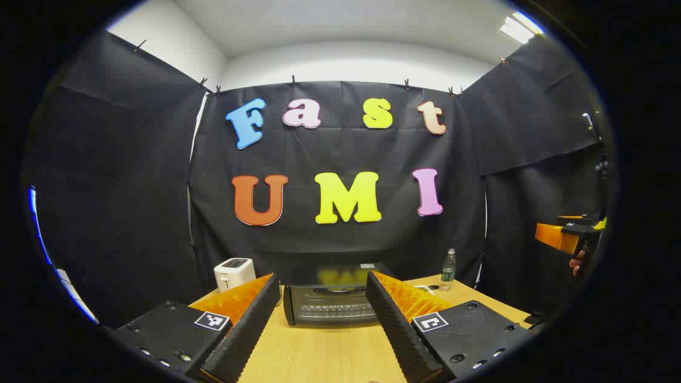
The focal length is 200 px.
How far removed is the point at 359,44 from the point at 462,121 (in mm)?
1002

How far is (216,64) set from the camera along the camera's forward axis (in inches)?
38.78

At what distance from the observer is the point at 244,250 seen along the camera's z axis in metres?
0.845

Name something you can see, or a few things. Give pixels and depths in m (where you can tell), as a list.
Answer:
- wooden table [318,357]
- black electric oven [330,300]: 0.444 m
- white toaster [234,273]: 0.547 m

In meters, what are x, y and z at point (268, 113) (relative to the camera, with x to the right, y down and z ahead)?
(-0.400, -0.500, 0.970)

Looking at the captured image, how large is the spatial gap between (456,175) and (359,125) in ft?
2.091

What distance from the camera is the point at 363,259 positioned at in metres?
0.882

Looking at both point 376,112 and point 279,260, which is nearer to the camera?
point 279,260

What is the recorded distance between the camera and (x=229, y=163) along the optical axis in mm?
909

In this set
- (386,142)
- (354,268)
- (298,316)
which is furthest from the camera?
(386,142)

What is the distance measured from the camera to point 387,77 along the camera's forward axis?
1.073 m

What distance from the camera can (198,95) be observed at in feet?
2.630

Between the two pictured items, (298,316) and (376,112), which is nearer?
(298,316)

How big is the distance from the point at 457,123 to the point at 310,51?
1222 millimetres

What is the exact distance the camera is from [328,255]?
34.54 inches

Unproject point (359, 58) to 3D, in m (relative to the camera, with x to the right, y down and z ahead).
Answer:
(0.158, -1.076, 1.083)

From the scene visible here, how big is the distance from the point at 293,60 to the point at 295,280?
152.6 centimetres

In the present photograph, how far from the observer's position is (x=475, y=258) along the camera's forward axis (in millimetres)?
877
